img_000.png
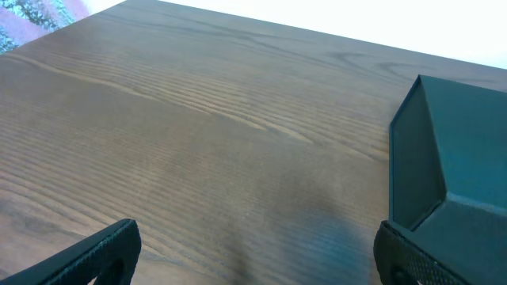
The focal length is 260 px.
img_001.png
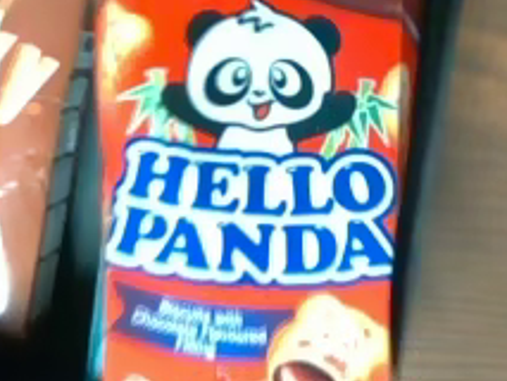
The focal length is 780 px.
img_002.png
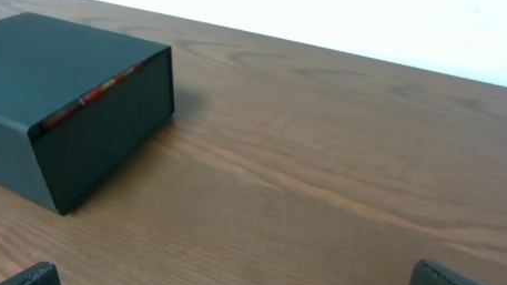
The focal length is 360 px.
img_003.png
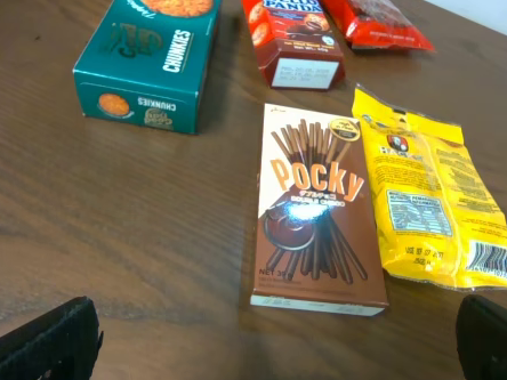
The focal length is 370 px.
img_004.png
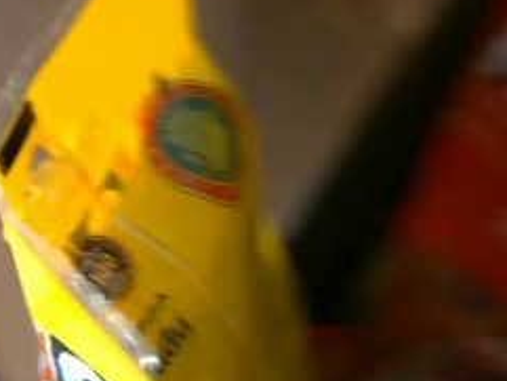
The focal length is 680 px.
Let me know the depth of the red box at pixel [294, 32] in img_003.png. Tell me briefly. Somewhere near 308 millimetres.
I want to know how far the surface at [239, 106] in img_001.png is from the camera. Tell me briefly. The camera is 179 millimetres from the surface at [239, 106] in img_001.png.
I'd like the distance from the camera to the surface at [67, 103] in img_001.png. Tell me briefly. 224 millimetres.
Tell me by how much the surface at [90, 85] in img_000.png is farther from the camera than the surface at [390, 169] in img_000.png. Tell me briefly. It's 78 millimetres farther away.
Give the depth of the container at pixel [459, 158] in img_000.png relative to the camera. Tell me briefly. Estimated at 192 millimetres.
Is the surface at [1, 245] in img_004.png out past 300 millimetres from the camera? Yes
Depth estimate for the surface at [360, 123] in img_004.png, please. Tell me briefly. Close to 264 millimetres.
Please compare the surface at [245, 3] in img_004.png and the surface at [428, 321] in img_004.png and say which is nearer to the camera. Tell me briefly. Pretty sure it's the surface at [428, 321] in img_004.png.
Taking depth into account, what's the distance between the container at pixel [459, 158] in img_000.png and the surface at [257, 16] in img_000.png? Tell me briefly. About 520 millimetres, straight-line.
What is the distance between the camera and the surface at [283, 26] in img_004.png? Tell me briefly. It's 291 millimetres away.
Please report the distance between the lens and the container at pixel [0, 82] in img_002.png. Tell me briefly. Maybe 281 millimetres.
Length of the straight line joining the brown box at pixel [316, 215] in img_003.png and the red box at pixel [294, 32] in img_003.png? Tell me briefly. Around 169 millimetres, point to point.
